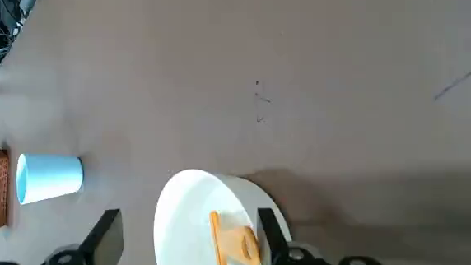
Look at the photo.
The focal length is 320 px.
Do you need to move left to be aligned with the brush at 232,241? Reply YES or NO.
NO.
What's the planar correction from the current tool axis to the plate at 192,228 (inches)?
It's 0.2 inches left and 2.4 inches down in the gripper's frame.
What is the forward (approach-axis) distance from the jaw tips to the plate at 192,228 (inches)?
4.2 inches more.
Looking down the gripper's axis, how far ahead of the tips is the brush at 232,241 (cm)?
Something like 6.7 centimeters.
